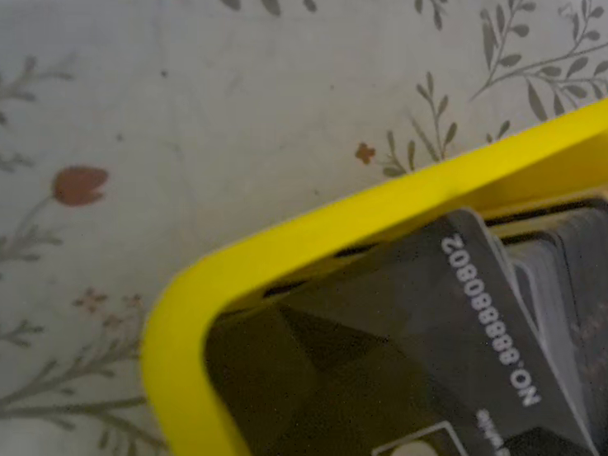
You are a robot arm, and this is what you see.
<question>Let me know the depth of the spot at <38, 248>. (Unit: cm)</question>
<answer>9.5 cm</answer>
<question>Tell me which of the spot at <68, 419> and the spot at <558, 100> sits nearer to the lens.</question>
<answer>the spot at <68, 419></answer>
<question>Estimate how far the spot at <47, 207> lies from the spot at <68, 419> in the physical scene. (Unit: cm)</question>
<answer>3.0 cm</answer>
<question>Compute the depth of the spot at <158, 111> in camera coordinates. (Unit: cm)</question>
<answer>10.1 cm</answer>
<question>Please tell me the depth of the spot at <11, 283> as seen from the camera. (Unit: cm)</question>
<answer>9.4 cm</answer>
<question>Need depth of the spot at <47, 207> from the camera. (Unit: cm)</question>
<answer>9.6 cm</answer>
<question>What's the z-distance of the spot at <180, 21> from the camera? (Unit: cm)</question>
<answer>10.2 cm</answer>
